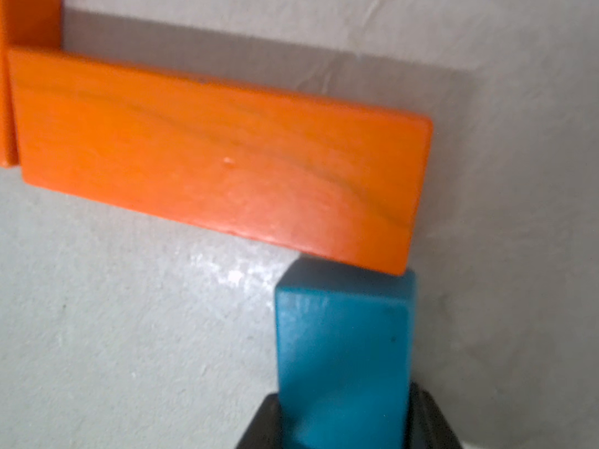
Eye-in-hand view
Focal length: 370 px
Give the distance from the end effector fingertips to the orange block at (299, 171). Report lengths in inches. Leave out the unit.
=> 2.5
